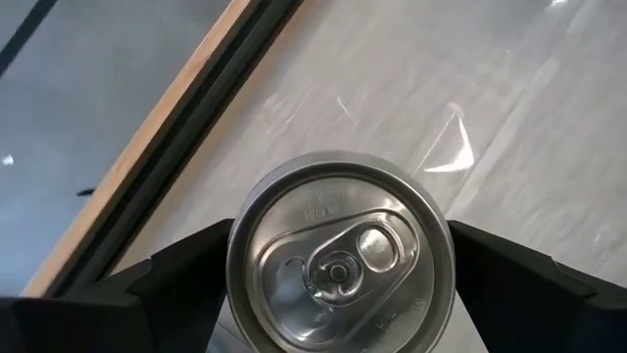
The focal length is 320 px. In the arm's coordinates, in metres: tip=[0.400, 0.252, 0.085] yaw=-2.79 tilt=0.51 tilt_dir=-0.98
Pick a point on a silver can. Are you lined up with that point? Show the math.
Silver can: pixel (340, 263)
Spot straight below the gripper: (344, 234)
Offset right in the picture ≈ 0.001 m
Offset up in the picture ≈ -0.007 m
Picture right, in the arm's axes = (cos(yaw), sin(yaw)) = (cos(-2.79), sin(-2.79)) = (-0.939, -0.344)
Picture up, in the arm's axes = (-sin(yaw), cos(yaw)) = (0.344, -0.939)
Move = offset right × picture right + offset up × picture up = 0.001 × (-0.939, -0.344) + (-0.007) × (0.344, -0.939) = (-0.003, 0.006) m
Target = tip + move = (0.400, 0.252) + (-0.003, 0.006) = (0.397, 0.258) m
Length of the move = √((-0.003)² + 0.006²) = 0.007 m
Lined up (within 0.02 m)? 0.007 < 0.02, so yes
